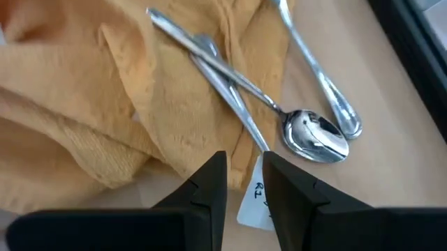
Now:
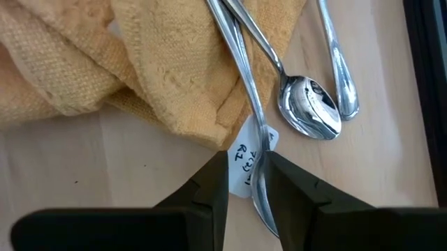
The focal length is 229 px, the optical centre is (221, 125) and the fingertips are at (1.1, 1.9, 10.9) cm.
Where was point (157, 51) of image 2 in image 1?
[171, 124]
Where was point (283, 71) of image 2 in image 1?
[281, 110]
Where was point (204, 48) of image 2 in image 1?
[208, 109]
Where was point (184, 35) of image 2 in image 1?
[190, 105]
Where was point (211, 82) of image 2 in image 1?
[220, 135]
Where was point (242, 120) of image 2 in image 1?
[254, 161]
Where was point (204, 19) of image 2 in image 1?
[204, 87]
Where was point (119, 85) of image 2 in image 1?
[147, 158]
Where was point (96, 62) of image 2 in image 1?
[129, 145]
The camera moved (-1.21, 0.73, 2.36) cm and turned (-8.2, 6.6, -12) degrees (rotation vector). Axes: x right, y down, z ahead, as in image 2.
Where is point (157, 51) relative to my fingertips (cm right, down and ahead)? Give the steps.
Match in image 1: (171, 124)
Lens distortion: small
Corrected for the turn = (171, 124) rotated by (8.2, -6.6, 12) degrees = (147, 77)
Parallax in y = 77 − 51 = 26 px
Pixels from centre = 77 − 125 = -48 px
Depth = (focal length × move down − pixels from centre × move ahead) ÷ parallax = (229 × 0.73 − (-48) × 2.36) ÷ 26 = (167.17 − (-113.28)) ÷ 26 = 280.45 ÷ 26 = 10.8 cm
Right of the camera = (x − centre x) × depth ÷ focal length = (157 − 221) × 10.8 ÷ 229 = -3.0 cm
Down from the camera = (y − centre y) × depth ÷ focal length = (51 − 125) × 10.8 ÷ 229 = -3.5 cm
From the fingertips = (right, down, depth) − fingertips = (-3.0, -3.5, 10.8) − (1.1, 1.9, 10.9) = (-4.1, -5.4, -0.1) cm
Between the fingers? no
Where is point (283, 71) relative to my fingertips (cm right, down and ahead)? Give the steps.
Match in image 1: (281, 110)
Lens distortion: small
Corrected for the turn = (281, 110) rotated by (8.2, -6.6, 12) degrees = (260, 88)
Parallax in x = 260 − 283 = -23 px
Pixels from centre = 260 − 221 = 39 px
Depth = (focal length × move right − pixels from centre × move ahead) ÷ parallax = (229 × (-1.21) − 39 × 2.36) ÷ (-23) = (-277.09 − 92.04) ÷ (-23) = -369.13 ÷ (-23) = 16.0 cm
Right of the camera = (x − centre x) × depth ÷ focal length = (283 − 221) × 16.0 ÷ 229 = 4.3 cm
Down from the camera = (y − centre y) × depth ÷ focal length = (71 − 125) × 16.0 ÷ 229 = -3.8 cm
From the fingertips = (right, down, depth) − fingertips = (4.3, -3.8, 16.0) − (1.1, 1.9, 10.9) = (3.2, -5.7, 5.1) cm
Between the fingers? no
